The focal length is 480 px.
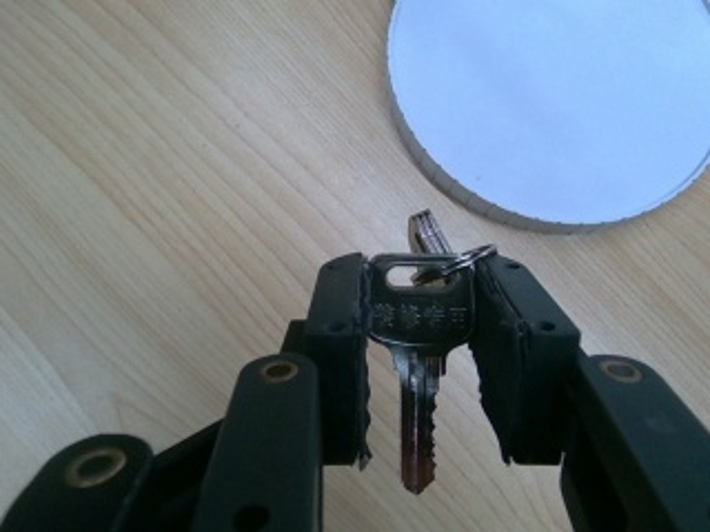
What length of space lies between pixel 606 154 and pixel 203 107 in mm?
195

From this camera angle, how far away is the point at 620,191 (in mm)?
215

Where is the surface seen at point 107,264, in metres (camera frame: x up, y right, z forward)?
(0.001, -0.113, 0.225)

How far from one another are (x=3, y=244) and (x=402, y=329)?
0.706 feet

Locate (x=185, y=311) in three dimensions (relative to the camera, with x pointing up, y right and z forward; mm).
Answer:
(-20, -76, 220)

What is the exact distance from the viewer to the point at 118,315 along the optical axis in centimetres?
22.1

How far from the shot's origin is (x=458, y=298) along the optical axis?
0.102 metres

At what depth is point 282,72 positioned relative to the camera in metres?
0.242

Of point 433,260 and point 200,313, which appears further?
point 200,313

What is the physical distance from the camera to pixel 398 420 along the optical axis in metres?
0.211

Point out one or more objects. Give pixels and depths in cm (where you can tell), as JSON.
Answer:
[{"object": "ring", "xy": [451, 262]}, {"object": "key", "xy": [420, 333], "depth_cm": 10.0}]

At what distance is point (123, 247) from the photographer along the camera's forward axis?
8.93 inches

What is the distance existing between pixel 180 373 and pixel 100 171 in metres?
0.104

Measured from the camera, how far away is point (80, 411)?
213mm

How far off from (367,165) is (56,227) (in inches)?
5.80

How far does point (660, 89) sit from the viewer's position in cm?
22.6

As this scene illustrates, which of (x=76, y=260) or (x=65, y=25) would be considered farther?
(x=65, y=25)
